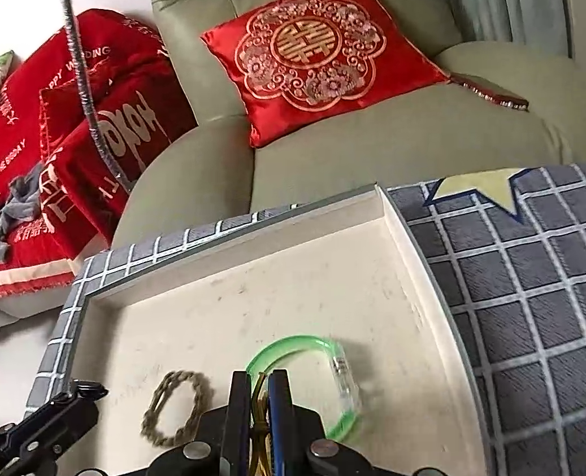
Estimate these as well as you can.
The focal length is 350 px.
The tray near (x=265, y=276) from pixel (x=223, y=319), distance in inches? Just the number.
1.9
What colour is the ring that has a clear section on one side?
The ring is green.
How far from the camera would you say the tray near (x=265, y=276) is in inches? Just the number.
10.7
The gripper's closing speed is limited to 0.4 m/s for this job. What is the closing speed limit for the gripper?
0.4 m/s
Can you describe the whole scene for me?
A robot gripper reaches over a shallow, light-coloured open box that holds a couple of ring-shaped items. The box sits on a checked cloth, and behind it is a sofa with a decorated cushion and some red fabric to the left.
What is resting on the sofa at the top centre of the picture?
It is a cushion with an ornate round emblem on it.
